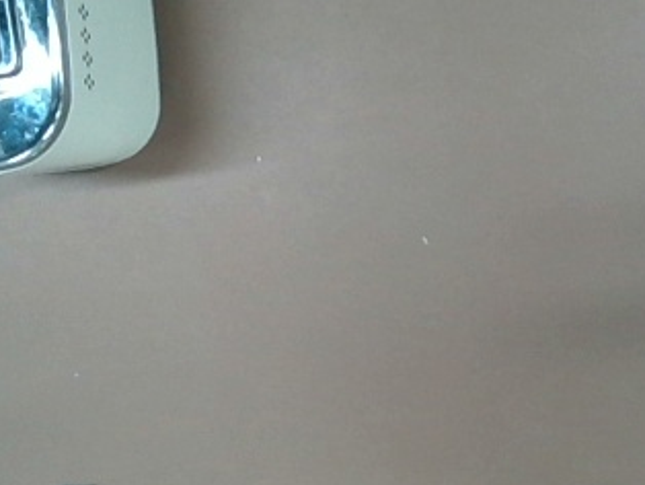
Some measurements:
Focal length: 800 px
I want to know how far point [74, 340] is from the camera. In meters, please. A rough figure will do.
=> approximately 0.65 m
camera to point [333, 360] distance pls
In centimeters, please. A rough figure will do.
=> approximately 62 cm
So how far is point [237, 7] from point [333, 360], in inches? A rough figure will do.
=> approximately 11 in
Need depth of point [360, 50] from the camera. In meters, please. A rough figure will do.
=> approximately 0.59 m
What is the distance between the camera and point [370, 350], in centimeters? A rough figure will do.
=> approximately 62 cm
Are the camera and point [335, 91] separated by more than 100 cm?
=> no
